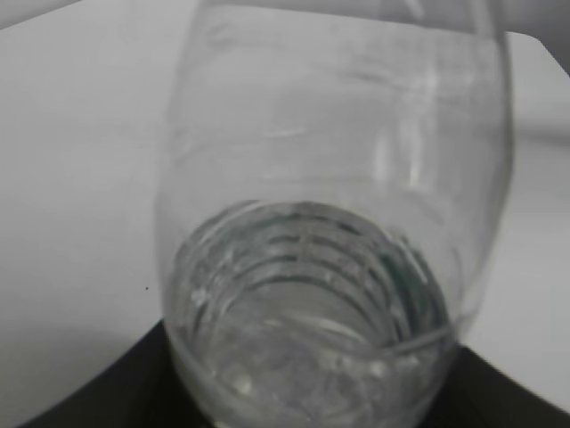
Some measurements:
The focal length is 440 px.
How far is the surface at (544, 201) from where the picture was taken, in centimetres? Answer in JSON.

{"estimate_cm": 27.3}

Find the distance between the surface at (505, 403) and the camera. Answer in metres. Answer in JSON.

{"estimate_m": 0.071}

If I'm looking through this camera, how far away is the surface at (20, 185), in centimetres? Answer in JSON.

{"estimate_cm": 25.7}

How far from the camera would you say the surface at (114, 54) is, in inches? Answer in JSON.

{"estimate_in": 17.0}

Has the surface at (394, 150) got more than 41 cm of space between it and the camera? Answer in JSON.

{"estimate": false}

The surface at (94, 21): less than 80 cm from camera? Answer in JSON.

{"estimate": true}

